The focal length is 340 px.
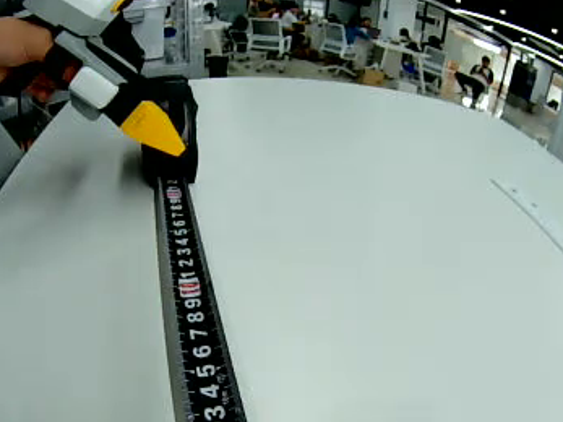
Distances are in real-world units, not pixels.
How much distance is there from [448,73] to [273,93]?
16.398 feet

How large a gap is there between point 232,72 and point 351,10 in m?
2.544

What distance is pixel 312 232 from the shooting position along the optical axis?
0.240 m

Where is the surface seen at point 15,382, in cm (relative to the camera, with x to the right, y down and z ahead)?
(-12.9, 7.7, 11.4)

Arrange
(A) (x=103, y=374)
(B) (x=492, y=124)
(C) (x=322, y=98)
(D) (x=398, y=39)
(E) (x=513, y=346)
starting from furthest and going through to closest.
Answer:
(D) (x=398, y=39) → (B) (x=492, y=124) → (C) (x=322, y=98) → (E) (x=513, y=346) → (A) (x=103, y=374)

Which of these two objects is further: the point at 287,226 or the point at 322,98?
the point at 322,98

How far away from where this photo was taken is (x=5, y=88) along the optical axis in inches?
7.96

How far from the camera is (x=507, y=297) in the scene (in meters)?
0.218

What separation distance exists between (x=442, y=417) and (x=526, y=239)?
255 mm

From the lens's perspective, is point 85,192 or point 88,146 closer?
point 85,192

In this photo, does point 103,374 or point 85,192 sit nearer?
point 103,374

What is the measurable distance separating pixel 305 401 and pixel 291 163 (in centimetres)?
23.1

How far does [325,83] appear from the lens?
673 millimetres

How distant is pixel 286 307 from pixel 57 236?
0.167 metres

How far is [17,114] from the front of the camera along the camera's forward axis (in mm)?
892

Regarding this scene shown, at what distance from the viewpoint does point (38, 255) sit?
188mm

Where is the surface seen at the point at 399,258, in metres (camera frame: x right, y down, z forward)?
(0.084, 0.030, 0.231)

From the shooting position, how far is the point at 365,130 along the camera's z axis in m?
0.446

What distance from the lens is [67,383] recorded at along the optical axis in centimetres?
12.1

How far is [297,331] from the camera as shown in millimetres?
168

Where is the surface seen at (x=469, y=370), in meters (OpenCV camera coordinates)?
(0.112, 0.083, 0.160)

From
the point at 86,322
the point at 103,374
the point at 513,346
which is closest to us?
the point at 103,374

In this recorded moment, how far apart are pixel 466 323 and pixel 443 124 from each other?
0.495m
